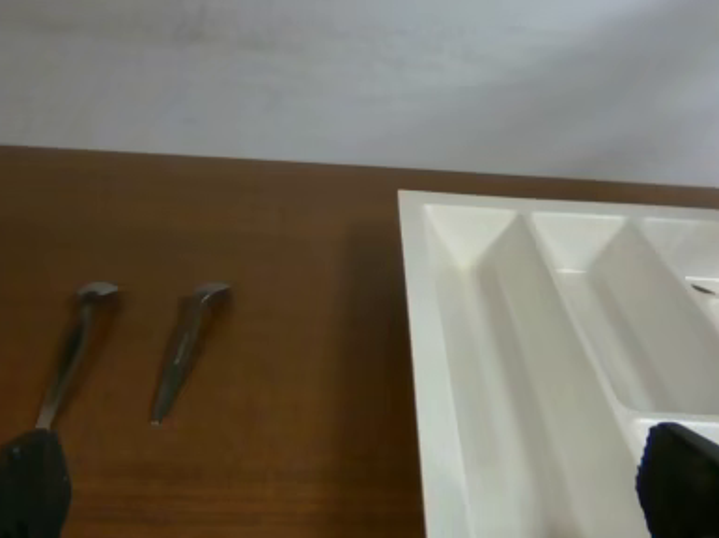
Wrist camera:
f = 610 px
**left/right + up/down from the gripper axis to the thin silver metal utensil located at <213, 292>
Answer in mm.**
Go 100mm left and 141mm down.

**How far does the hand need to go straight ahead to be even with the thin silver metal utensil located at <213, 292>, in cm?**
Roughly 29.0cm.

